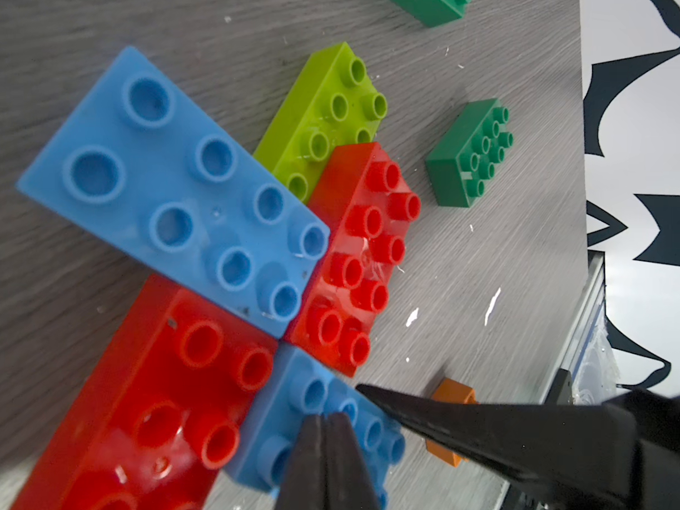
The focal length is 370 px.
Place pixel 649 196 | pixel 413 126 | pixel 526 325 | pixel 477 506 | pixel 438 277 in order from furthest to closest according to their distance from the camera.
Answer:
1. pixel 649 196
2. pixel 526 325
3. pixel 477 506
4. pixel 438 277
5. pixel 413 126

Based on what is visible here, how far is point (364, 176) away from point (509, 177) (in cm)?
23.2

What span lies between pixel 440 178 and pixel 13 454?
0.201m

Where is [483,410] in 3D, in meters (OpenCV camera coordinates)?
(0.039, 0.040, 0.109)

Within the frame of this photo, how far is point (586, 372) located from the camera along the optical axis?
54.3cm

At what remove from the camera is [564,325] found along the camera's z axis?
472 mm

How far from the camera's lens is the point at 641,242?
55.4cm

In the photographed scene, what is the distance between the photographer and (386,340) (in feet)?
0.659

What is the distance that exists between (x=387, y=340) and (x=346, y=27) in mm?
142

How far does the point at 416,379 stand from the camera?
22.8cm

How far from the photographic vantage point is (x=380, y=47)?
0.550 ft

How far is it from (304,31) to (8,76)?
0.306ft

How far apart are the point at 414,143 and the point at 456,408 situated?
0.427ft

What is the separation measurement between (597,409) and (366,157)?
0.083 metres

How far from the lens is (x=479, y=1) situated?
0.767 ft

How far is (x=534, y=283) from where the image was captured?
0.371m

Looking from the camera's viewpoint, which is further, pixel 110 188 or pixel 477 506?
pixel 477 506

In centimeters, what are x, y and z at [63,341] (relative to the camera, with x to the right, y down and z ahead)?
(-7.1, 2.0, 9.3)

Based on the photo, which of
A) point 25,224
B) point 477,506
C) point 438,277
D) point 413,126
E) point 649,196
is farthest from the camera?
point 649,196

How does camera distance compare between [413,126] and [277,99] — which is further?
[413,126]

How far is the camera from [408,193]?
0.118 metres

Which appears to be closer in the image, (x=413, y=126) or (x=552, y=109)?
(x=413, y=126)

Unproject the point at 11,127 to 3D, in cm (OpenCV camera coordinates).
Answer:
(-7.5, -2.7, 7.9)
